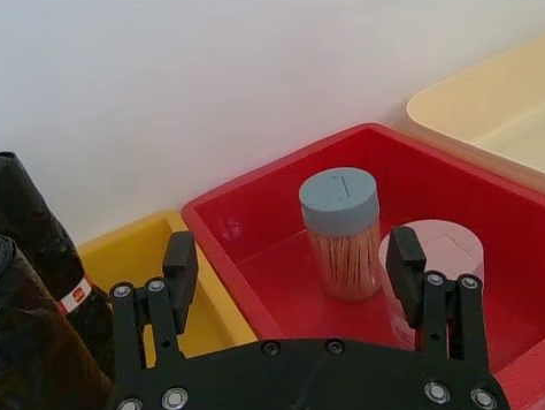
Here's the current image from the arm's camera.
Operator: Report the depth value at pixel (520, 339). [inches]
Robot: 10
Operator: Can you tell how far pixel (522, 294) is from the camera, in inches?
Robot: 10
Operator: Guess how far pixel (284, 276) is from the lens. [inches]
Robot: 13
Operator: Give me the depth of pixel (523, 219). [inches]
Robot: 10
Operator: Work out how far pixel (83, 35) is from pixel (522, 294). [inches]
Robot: 13
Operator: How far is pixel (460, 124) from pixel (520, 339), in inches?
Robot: 9
